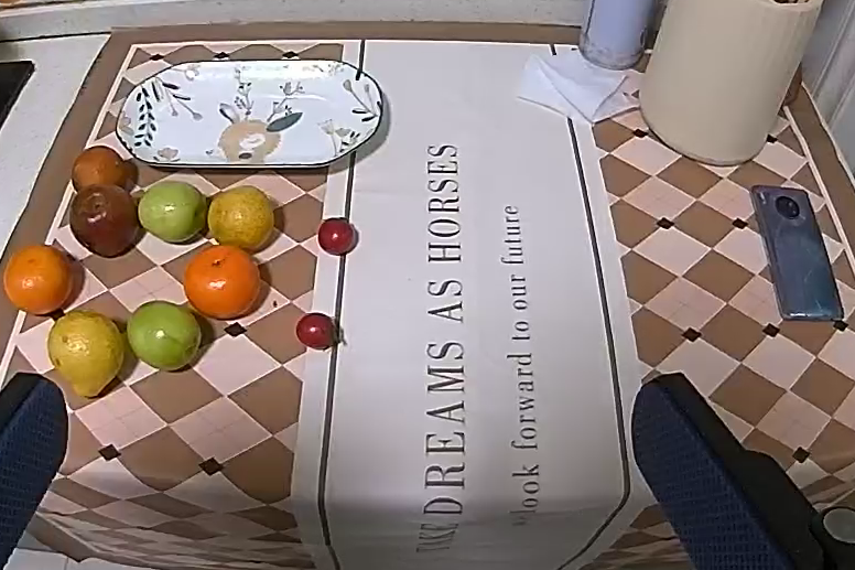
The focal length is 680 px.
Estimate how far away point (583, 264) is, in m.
0.575
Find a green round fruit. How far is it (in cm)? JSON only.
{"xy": [161, 332], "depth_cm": 50.2}
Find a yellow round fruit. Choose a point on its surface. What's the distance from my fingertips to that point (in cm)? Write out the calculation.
Where the fingertips would meet: at (356, 372), depth ≈ 12.9 cm
Yellow round fruit: at (240, 217), depth ≈ 57.5 cm
Forward = object depth - fingertip depth = 57.5 - 12.9 = 44.6 cm
Right of the fingertips ≈ -9.5 cm
Down from the fingertips ≈ -0.8 cm
Total distance = √(forward² + right² + down²) = √(44.6² + (-9.5)² + (-0.8)²) = 45.6 cm
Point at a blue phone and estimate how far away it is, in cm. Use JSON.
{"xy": [803, 278], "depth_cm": 53.4}
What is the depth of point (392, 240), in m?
0.602
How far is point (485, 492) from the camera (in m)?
0.449
